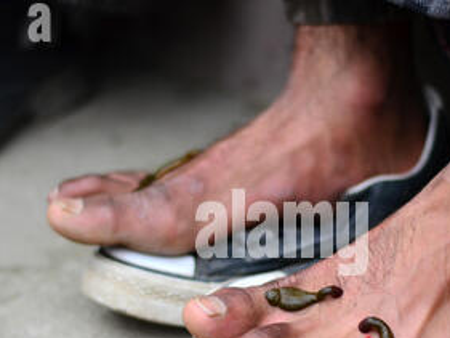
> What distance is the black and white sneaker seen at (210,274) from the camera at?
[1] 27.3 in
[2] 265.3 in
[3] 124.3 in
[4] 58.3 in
[1] 27.3 in
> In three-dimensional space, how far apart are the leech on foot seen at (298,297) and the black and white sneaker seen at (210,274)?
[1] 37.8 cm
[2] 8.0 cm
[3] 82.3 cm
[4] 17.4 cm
[2] 8.0 cm
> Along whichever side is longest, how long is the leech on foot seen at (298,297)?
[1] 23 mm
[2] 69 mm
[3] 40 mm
[3] 40 mm
